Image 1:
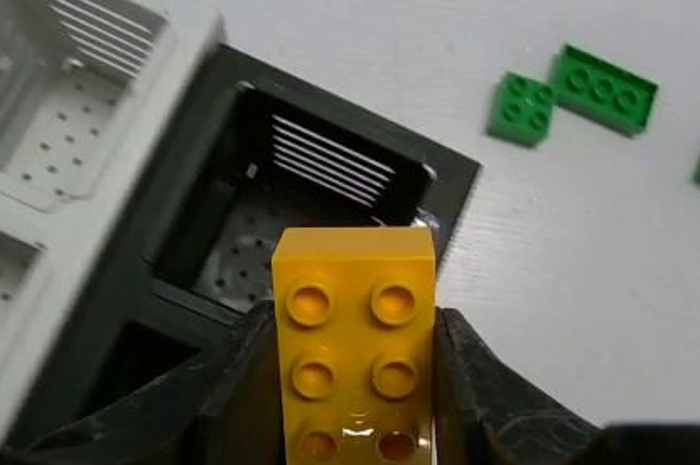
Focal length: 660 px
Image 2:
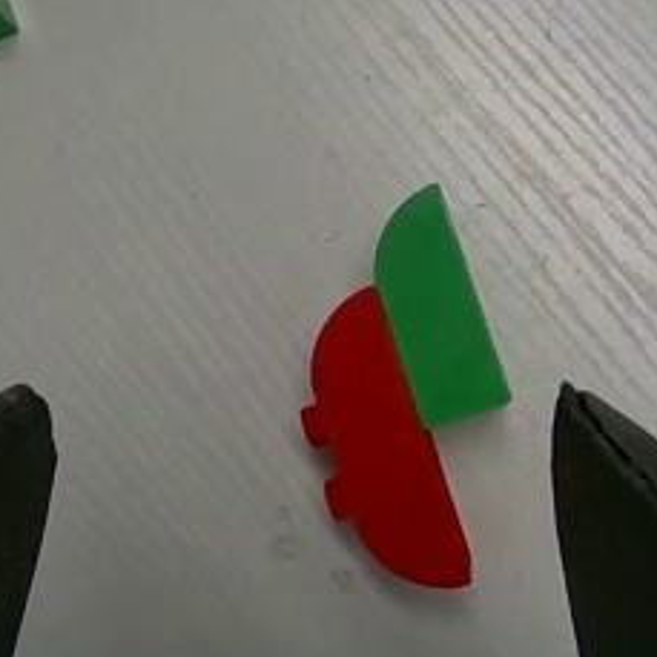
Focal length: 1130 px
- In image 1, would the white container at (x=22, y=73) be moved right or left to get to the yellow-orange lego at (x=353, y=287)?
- right
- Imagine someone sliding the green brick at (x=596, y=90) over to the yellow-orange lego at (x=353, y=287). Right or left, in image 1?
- left
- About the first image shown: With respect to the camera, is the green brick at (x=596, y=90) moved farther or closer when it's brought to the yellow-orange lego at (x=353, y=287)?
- closer
